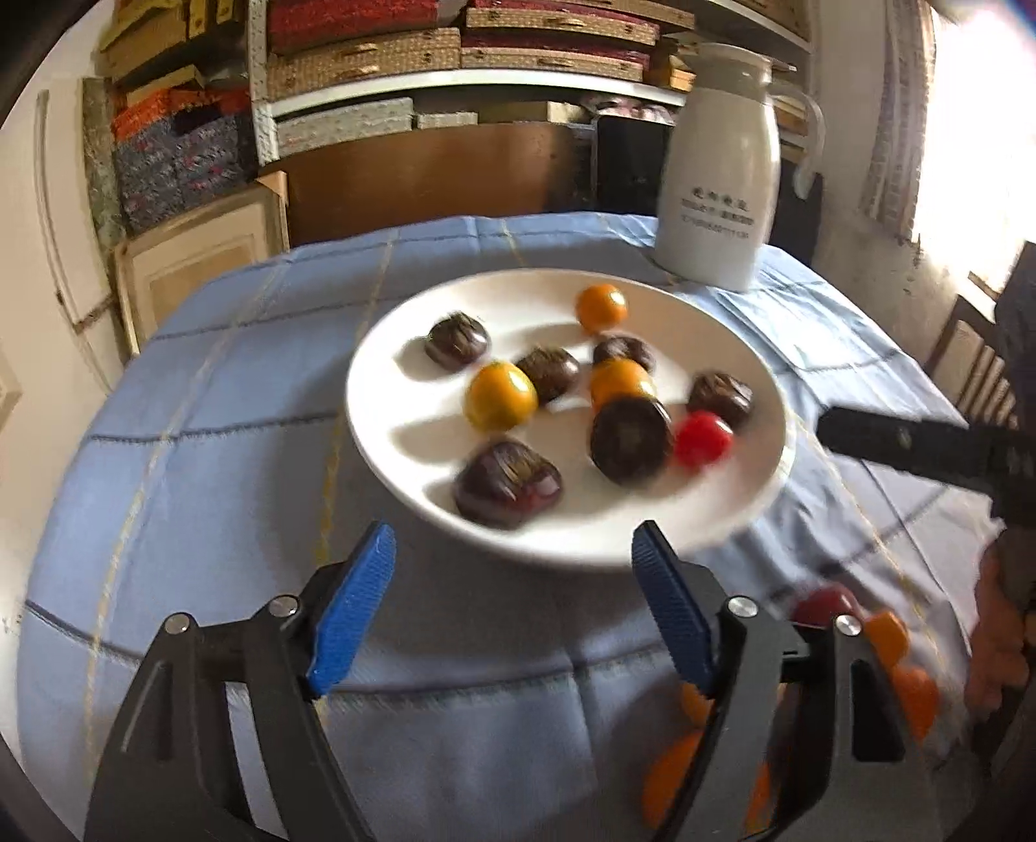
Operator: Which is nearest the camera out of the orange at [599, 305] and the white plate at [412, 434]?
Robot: The white plate.
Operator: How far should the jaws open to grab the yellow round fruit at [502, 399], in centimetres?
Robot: 3.5 cm.
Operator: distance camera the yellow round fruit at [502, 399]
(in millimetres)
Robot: 189 mm.
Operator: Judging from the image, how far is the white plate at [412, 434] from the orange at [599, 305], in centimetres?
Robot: 15.8 cm.
